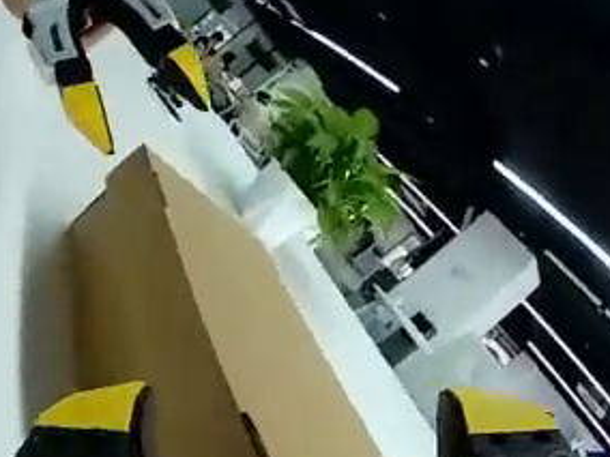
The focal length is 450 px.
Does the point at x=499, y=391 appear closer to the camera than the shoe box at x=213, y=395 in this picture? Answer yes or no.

no

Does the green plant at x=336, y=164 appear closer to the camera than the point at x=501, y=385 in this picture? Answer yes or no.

yes

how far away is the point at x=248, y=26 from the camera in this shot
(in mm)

approx. 5102mm

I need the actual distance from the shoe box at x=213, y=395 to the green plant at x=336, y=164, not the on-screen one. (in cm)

approx. 71.2cm

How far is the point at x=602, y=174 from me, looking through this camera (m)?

approx. 2.910m

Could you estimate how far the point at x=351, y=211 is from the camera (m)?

approx. 0.889m

